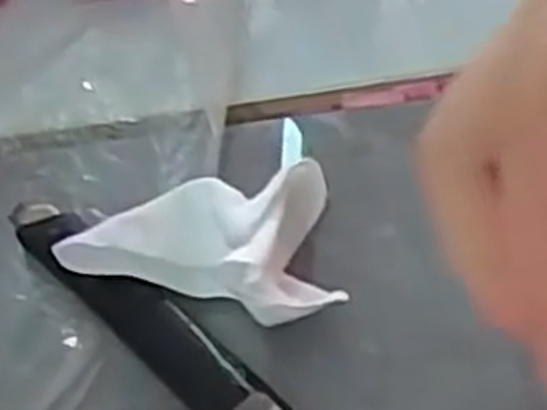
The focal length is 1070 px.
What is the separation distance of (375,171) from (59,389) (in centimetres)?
9.6

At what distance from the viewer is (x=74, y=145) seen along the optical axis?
305 mm

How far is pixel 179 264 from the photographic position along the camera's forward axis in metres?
0.25

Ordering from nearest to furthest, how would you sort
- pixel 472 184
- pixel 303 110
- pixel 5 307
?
pixel 472 184, pixel 5 307, pixel 303 110

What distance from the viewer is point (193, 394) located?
0.779 feet

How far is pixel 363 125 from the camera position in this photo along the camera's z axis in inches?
11.34

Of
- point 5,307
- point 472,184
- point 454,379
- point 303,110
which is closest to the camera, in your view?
point 472,184

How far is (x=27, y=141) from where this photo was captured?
0.31 m

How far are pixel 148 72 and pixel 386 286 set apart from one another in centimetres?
10.8

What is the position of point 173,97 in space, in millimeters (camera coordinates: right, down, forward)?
(-29, -31, 310)

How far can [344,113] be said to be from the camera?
292 millimetres

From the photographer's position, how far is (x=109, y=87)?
317 mm

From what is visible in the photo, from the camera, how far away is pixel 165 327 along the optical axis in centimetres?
24.8

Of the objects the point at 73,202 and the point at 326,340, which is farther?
the point at 73,202

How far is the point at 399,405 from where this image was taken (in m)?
0.23

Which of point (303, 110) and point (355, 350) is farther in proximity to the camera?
point (303, 110)

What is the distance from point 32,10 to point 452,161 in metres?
0.21

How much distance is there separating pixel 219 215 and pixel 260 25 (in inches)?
3.72

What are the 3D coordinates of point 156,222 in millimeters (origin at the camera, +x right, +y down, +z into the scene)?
(-28, 4, 254)

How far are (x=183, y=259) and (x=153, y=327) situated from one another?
0.68 inches

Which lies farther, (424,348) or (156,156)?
(156,156)

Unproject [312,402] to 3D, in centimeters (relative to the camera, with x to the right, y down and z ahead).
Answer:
(0.9, 4.3, 23.3)
